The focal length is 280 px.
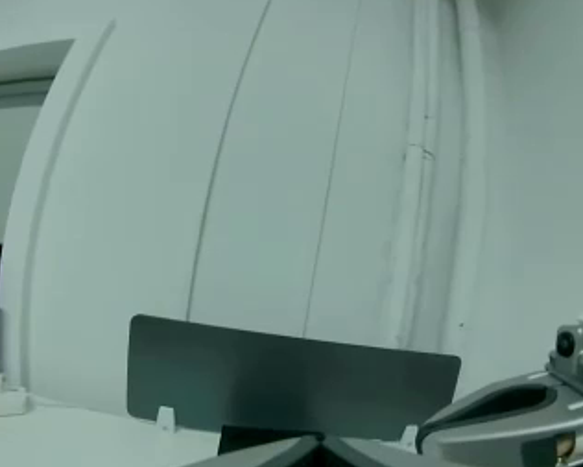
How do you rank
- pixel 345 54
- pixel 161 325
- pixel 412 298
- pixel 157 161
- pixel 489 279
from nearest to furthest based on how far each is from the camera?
pixel 161 325, pixel 412 298, pixel 157 161, pixel 489 279, pixel 345 54

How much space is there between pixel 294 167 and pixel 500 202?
72.3cm

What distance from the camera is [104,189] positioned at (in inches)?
27.32

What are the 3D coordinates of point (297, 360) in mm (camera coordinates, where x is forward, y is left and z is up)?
(555, -11, -272)

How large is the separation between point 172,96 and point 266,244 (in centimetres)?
50.5

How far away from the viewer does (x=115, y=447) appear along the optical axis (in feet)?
1.284

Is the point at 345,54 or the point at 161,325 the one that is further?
the point at 345,54

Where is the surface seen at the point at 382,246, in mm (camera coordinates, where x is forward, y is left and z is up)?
(763, -256, -31)

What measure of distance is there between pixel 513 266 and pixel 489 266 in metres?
0.081

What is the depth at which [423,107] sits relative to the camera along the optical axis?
794mm

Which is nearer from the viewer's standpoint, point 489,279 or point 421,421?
point 421,421

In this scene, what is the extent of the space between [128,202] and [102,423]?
0.537 metres

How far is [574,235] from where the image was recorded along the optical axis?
1.909 feet

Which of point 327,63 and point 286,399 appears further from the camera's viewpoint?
point 327,63

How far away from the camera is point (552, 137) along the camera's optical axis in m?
0.727

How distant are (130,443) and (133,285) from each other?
0.376 metres

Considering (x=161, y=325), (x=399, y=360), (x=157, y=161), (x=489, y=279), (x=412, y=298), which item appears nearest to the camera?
(x=161, y=325)

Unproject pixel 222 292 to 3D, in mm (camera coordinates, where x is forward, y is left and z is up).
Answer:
(687, 177, -145)

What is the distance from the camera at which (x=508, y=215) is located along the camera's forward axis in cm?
83.2

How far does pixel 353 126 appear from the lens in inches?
32.31

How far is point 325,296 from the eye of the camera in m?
0.718

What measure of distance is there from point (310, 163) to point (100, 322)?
697 millimetres

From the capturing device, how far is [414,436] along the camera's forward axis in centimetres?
54.1
